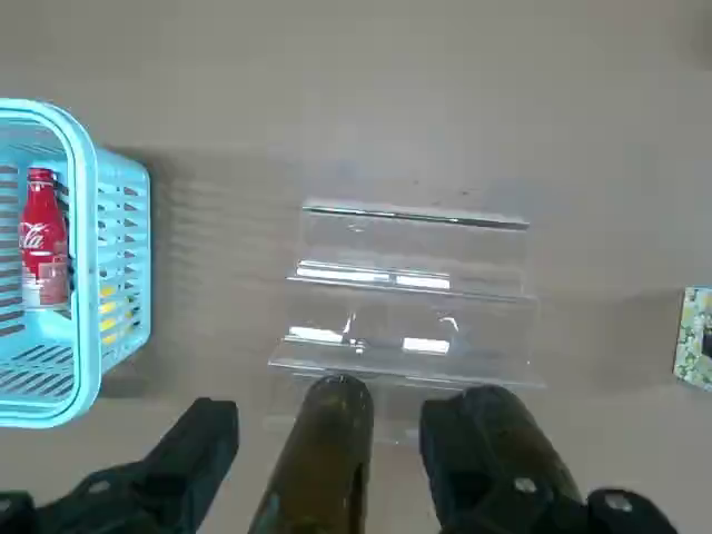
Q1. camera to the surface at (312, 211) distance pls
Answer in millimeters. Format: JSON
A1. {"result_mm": 568}

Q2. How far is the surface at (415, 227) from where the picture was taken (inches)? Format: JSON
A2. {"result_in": 22.2}

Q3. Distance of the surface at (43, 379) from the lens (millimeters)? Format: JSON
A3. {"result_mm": 497}

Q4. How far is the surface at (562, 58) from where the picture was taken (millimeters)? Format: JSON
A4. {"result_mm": 527}

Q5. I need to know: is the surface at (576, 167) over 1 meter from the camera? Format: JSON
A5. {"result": false}

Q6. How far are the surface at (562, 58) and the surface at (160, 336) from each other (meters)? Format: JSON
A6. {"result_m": 0.642}

